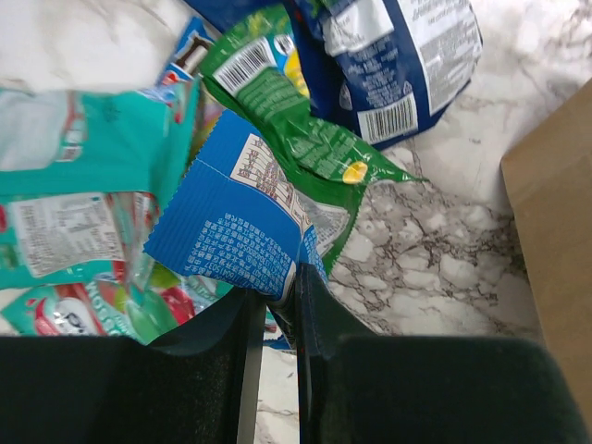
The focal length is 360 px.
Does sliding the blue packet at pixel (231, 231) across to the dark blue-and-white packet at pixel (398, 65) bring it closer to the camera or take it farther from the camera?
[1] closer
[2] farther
2
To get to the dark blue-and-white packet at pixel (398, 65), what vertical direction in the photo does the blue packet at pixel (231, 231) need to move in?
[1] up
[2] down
1
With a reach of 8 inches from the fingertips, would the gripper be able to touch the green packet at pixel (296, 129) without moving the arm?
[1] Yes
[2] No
1
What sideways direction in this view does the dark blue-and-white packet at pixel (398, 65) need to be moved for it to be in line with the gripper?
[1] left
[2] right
1
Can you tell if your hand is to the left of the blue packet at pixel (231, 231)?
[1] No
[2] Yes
1
